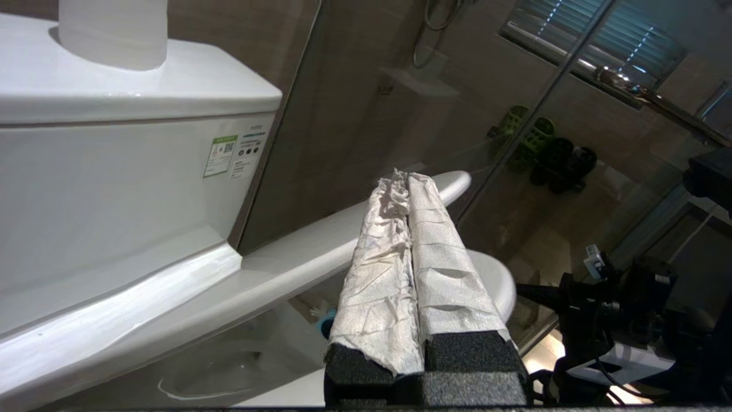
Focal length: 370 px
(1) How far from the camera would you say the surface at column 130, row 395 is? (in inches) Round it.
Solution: I'd say 18 inches.
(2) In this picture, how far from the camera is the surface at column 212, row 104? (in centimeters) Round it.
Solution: 47 centimeters, roughly.
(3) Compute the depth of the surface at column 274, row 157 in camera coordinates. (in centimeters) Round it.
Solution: Roughly 103 centimeters.
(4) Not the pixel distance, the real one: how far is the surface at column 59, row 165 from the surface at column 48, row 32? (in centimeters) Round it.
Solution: Roughly 18 centimeters in a straight line.
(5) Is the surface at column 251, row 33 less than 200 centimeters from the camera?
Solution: yes
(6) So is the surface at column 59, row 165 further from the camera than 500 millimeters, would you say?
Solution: no
